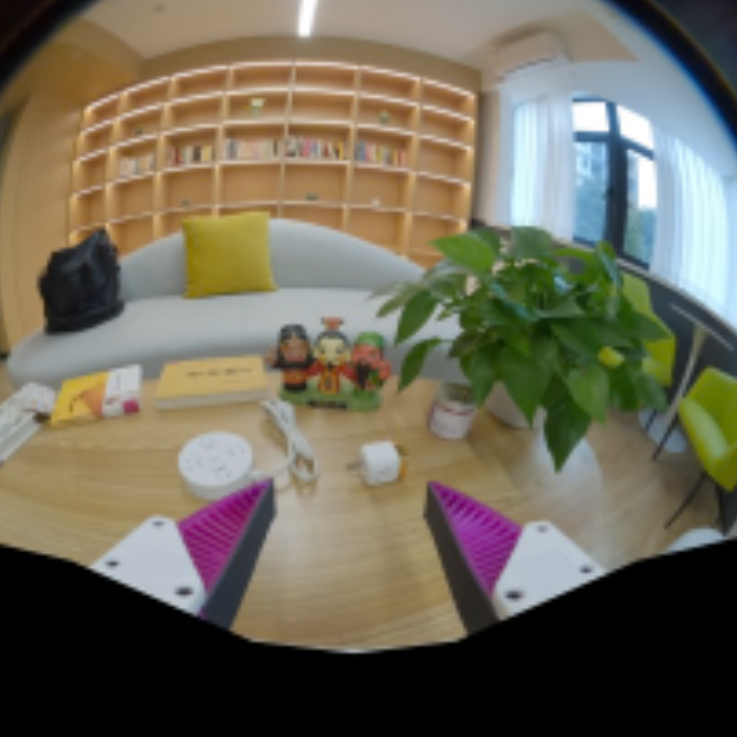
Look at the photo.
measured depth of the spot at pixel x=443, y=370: 0.96 m
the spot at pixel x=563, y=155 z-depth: 1.79 m
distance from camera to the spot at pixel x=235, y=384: 0.51 m
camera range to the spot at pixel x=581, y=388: 0.27 m
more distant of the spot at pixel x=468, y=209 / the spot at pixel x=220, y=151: the spot at pixel x=468, y=209
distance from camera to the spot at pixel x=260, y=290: 1.26 m
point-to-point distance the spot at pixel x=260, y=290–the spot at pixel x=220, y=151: 1.73 m
